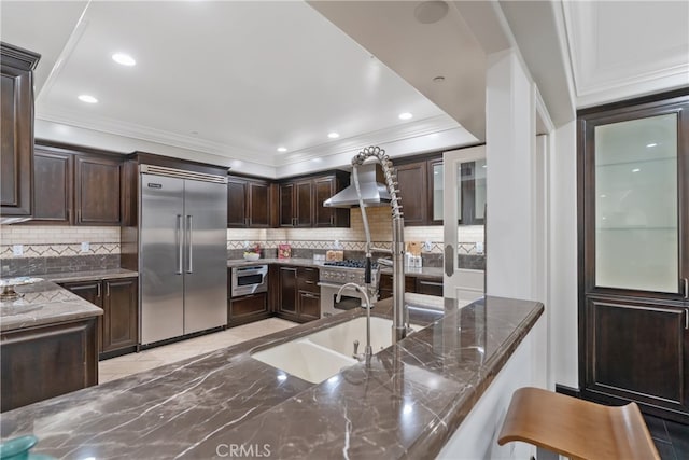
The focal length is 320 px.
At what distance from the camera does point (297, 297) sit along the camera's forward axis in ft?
16.0

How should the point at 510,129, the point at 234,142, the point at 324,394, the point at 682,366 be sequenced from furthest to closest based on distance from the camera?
1. the point at 234,142
2. the point at 682,366
3. the point at 510,129
4. the point at 324,394

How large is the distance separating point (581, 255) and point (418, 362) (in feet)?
8.57

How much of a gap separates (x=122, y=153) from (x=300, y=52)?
2.87 metres

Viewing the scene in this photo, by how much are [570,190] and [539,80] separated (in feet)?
4.21

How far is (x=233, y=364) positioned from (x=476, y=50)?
1.70 m

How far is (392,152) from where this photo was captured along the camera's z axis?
4.16m

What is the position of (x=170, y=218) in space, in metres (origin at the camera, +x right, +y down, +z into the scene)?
(-2.13, -0.15, 3.97)

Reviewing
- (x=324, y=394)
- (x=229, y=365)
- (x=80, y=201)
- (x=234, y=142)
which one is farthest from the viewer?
(x=234, y=142)

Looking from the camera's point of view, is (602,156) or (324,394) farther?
(602,156)

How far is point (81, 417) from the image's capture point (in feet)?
2.33

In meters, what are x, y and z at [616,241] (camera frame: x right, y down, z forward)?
(2.20, 0.10, 2.63)

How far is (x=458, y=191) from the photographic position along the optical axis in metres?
3.10

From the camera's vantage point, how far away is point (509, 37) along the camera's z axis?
54.6 inches

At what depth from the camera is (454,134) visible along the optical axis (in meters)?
3.64

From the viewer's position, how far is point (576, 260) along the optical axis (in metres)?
2.71

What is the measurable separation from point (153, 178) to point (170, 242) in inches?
31.3

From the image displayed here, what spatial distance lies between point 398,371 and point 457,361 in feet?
0.55

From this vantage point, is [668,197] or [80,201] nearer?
[668,197]

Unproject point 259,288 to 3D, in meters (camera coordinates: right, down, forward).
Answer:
(-1.31, 0.90, 5.03)

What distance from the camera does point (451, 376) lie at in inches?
29.2

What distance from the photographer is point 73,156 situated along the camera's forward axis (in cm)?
364

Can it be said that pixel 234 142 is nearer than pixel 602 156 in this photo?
No
